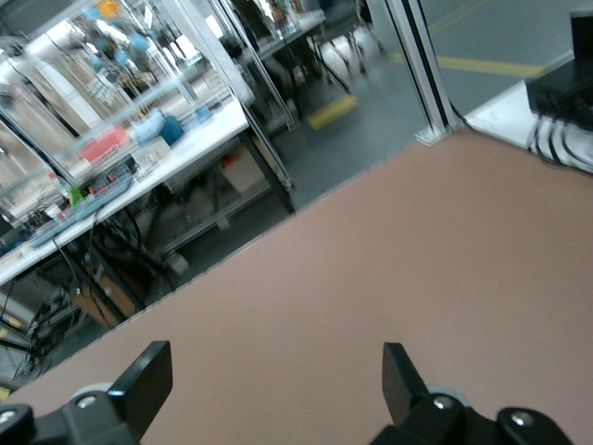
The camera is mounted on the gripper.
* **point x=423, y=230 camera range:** 52.0cm.
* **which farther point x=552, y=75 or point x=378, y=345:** Point x=552, y=75.
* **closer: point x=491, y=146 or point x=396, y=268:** Point x=396, y=268.
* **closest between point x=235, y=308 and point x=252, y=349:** Point x=252, y=349.
